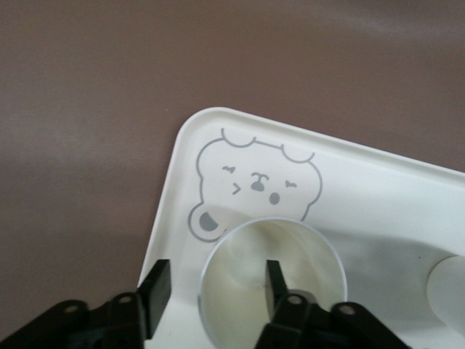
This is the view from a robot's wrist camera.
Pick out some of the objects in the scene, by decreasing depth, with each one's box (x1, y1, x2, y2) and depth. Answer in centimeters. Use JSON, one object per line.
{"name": "white tray", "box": [140, 108, 465, 349], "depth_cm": 23.3}
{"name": "white cup", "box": [426, 256, 465, 337], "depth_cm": 22.4}
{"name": "white cup", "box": [198, 217, 347, 349], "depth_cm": 18.2}

